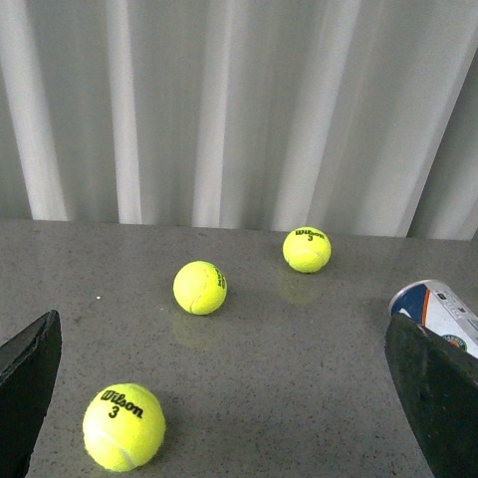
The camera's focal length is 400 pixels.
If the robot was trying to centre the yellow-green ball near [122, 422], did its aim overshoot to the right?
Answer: Yes.
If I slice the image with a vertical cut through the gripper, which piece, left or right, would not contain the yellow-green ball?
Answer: Right.
